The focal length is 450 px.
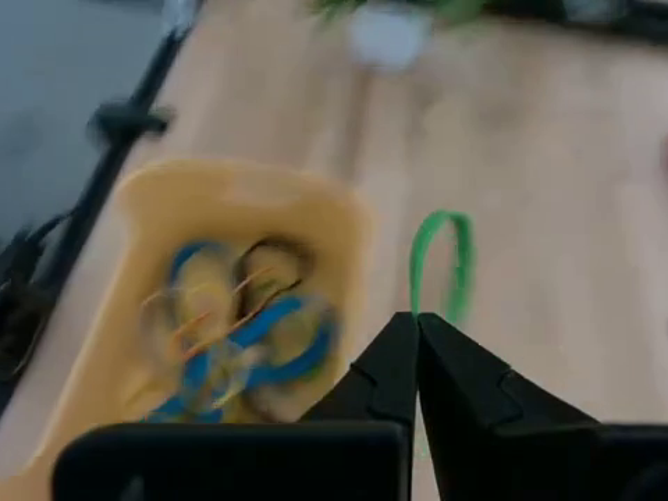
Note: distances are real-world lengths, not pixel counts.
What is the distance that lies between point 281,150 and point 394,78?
5.48 inches

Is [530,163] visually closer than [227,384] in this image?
No

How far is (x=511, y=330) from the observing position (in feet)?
1.026

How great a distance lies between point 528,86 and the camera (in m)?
0.435

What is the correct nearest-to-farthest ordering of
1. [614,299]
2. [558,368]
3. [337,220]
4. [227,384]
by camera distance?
[227,384] < [337,220] < [558,368] < [614,299]

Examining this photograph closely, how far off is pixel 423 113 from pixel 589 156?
0.158 metres

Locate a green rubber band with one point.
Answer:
(440, 237)

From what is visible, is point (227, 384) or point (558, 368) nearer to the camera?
point (227, 384)

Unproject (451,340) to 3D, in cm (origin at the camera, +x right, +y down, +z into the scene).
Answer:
(2.3, 1.8, 8.6)

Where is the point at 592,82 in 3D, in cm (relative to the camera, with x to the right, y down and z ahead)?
(26.7, -17.4, 44.4)

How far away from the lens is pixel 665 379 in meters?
0.300

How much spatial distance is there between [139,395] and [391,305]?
0.170m

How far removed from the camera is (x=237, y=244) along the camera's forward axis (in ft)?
1.045

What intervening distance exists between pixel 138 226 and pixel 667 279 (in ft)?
1.276

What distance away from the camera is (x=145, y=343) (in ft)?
0.945

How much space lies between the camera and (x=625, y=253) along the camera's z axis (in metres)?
0.348

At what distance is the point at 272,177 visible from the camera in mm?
269

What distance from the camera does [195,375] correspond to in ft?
0.867
